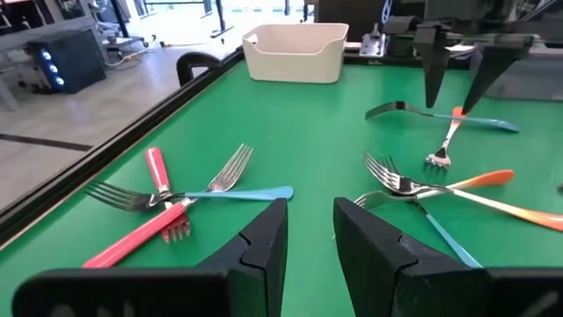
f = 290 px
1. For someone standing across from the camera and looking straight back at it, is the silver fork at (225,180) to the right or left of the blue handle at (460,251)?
right
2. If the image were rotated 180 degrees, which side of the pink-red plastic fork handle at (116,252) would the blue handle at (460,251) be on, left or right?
left
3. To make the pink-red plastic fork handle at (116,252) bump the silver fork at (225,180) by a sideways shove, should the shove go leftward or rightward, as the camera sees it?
rightward
